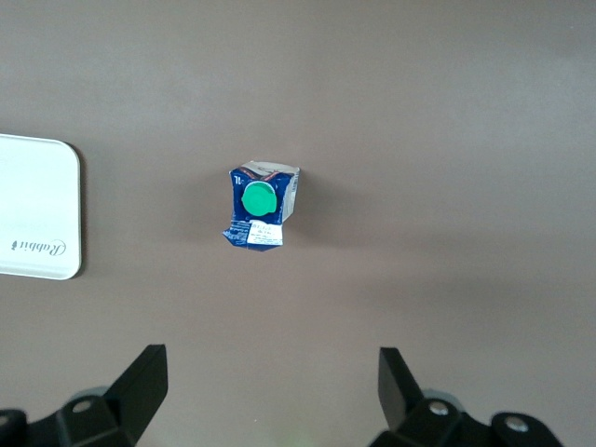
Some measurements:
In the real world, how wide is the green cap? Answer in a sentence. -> That'd be about 1.3 inches.
